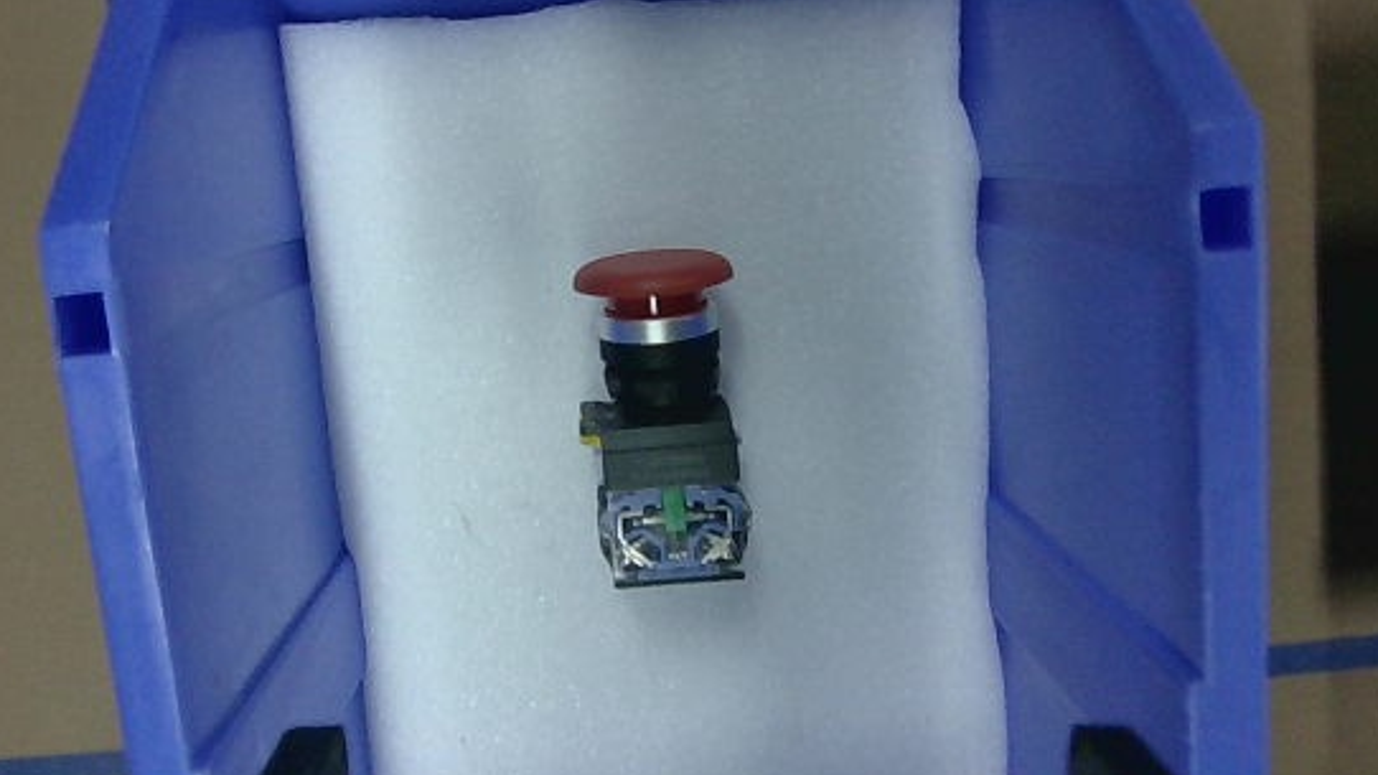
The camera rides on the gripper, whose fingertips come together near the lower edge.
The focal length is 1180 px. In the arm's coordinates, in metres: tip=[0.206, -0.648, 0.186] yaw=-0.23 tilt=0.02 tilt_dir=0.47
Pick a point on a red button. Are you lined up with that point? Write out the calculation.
Red button: pixel (647, 283)
Where the gripper would land: (677, 516)
Gap right in the image ~ -0.006 m
Gap up in the image ~ 0.056 m
Image right, in the arm's axes = (cos(yaw), sin(yaw)) = (cos(-0.23), sin(-0.23)) = (0.974, -0.228)
Image up, in the arm's axes = (-sin(yaw), cos(yaw)) = (0.228, 0.974)
Move = gap right * image right + gap up * image up = -0.006 * (0.974, -0.228) + 0.056 * (0.228, 0.974) = (0.007, 0.056) m
Goal = tip + move = (0.206, -0.648) + (0.007, 0.056) = (0.213, -0.592) m
Distance to move = sqrt(0.007**2 + 0.056**2) = 0.056 m
Lined up (within 0.02 m)? 0.056 >= 0.02, so no
